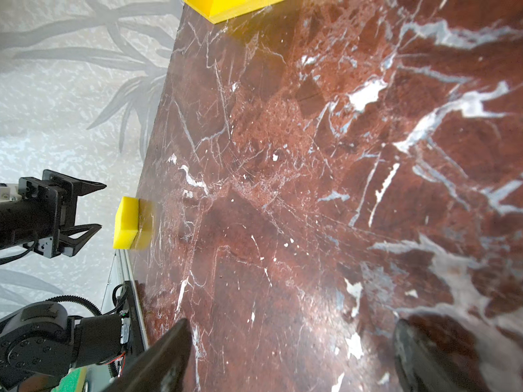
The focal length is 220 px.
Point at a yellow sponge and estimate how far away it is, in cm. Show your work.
Location: (126, 220)
Edges: (124, 248), (129, 197)
Size in pixels = √((129 - 124)² + (248 - 197)²) = 51 px
Physical size ≈ 10.5 cm
Distance from the camera = focal length × physical size / size in pixels = 220 × 10.5 / 51 = 45.3 cm
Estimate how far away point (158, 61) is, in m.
0.547
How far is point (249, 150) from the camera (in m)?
0.207
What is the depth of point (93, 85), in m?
0.493
